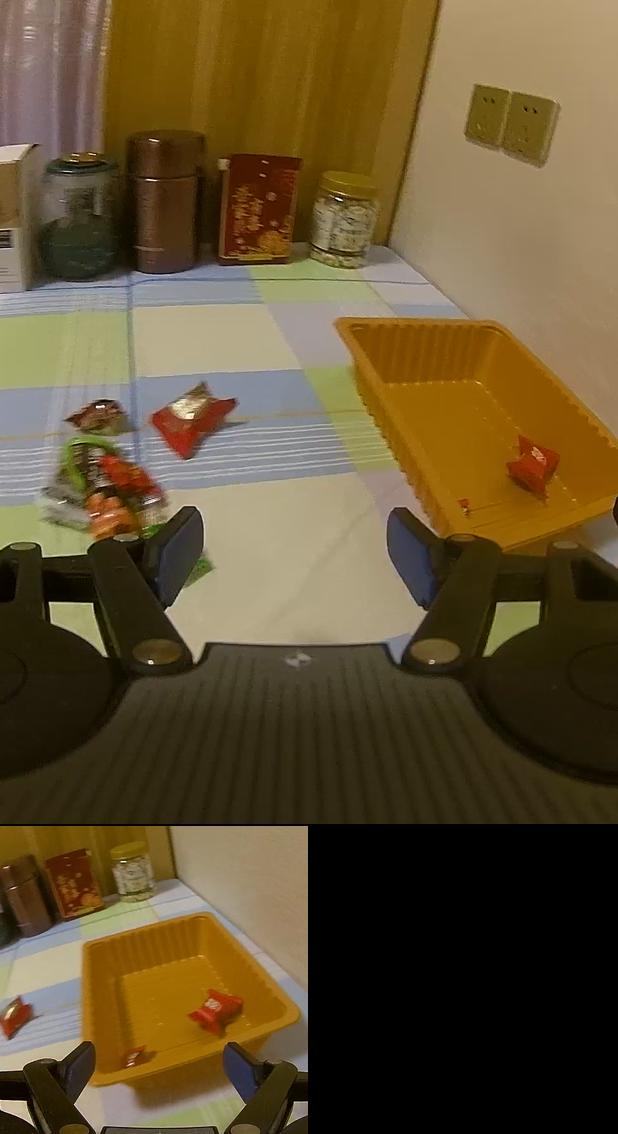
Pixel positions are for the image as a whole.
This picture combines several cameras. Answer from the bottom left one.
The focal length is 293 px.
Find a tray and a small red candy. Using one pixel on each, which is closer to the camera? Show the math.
Tray: at (97, 957), depth ~ 45.0 cm
Small red candy: at (134, 1056), depth ~ 32.1 cm
Comparison: 32.1 < 45.0
Closer to the camera: small red candy
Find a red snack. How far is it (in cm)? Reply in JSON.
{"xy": [214, 1010], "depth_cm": 34.1}
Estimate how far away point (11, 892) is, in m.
0.621
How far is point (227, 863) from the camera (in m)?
0.492
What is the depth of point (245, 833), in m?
0.397
